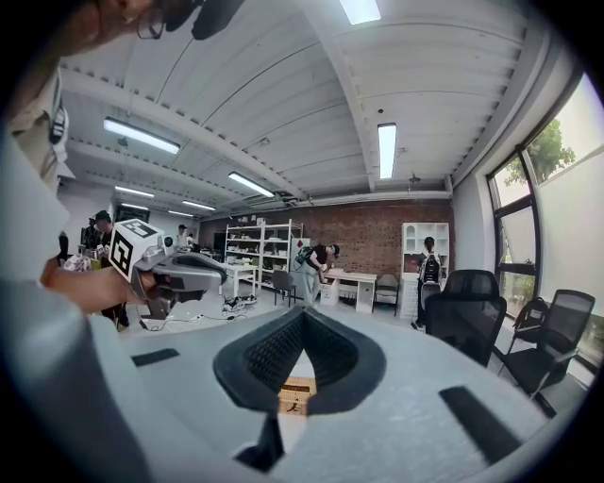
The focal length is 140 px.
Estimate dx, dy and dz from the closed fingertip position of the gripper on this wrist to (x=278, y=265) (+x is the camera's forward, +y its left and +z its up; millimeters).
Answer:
(3680, 708, -737)

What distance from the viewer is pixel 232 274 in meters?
3.114

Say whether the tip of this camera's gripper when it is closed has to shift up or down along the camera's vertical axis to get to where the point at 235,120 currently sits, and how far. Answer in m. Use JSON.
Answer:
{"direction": "up", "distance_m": 1.606}

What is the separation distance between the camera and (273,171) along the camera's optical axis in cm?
286.8

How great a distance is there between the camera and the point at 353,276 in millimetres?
2911

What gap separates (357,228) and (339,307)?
191.7cm

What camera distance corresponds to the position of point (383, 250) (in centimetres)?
308.1

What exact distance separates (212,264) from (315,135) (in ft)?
7.255

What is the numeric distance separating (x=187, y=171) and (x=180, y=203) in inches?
117.15

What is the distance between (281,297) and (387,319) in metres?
2.413

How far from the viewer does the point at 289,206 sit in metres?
4.270

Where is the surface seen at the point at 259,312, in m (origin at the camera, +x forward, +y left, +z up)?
(2.428, 0.869, -1.439)

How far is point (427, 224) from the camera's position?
2450mm

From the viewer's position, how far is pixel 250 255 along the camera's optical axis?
14.953 ft

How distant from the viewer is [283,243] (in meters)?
4.212

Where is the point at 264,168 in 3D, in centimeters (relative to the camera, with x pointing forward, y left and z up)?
(265.6, 81.6, 137.7)

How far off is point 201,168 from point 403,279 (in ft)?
15.977

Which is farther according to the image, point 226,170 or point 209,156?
point 226,170

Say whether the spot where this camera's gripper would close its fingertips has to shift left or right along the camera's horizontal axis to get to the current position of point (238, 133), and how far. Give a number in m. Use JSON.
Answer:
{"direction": "left", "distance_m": 0.985}

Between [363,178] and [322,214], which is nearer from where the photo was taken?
[363,178]

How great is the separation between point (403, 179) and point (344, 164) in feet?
4.718

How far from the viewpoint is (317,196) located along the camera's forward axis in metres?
4.197

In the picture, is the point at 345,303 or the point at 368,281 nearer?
the point at 368,281

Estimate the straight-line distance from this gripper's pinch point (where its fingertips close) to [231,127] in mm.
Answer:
2418

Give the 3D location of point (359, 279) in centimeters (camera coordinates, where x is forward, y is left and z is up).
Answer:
(277.7, -111.6, -89.5)

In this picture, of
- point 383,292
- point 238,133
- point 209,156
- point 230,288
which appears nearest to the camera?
point 238,133

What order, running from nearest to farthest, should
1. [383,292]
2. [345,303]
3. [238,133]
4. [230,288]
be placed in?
[238,133]
[383,292]
[345,303]
[230,288]
